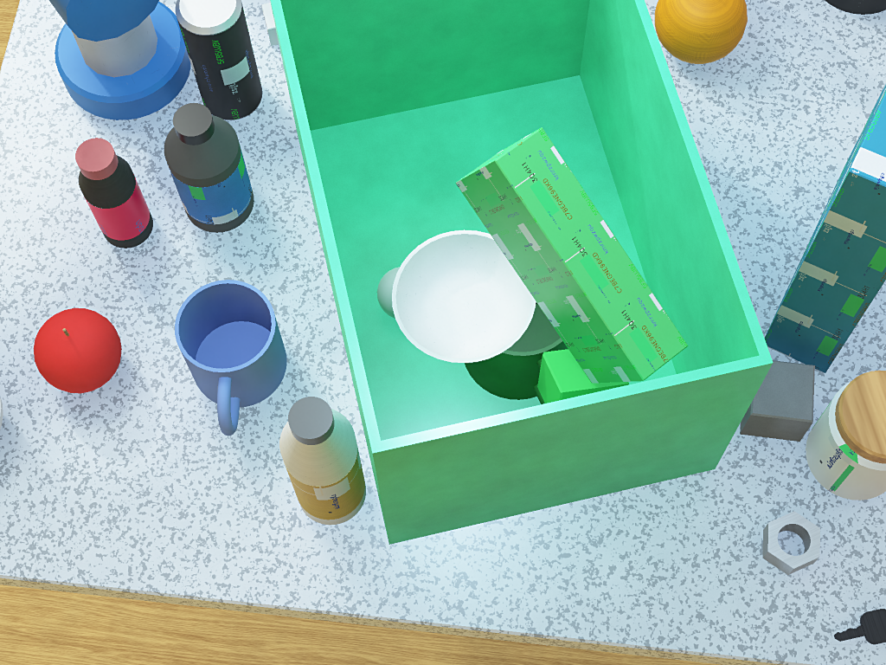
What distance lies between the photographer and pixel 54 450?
1100mm

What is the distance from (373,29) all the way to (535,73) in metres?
0.175

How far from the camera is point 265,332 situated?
44.64 inches

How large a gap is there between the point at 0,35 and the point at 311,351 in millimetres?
1234

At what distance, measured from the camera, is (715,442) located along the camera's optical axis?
1.019m

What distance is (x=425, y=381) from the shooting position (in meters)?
1.116

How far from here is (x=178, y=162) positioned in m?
1.089

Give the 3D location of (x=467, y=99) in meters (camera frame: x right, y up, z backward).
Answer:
(0.022, 0.204, -1.221)

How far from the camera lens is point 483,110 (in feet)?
3.990

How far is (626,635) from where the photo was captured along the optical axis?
1037 mm

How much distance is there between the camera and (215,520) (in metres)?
1.076

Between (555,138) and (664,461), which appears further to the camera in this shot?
(555,138)

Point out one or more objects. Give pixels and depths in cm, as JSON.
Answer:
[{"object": "box", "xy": [571, 261], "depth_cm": 88.7}, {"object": "cube", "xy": [782, 403], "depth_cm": 105.8}]

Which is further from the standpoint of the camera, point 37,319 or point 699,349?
point 37,319

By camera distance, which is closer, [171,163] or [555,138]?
[171,163]

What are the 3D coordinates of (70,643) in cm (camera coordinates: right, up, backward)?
(-46.9, -39.1, -175.6)

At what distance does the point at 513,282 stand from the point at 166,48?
0.400 metres

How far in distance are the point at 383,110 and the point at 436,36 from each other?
10.4cm
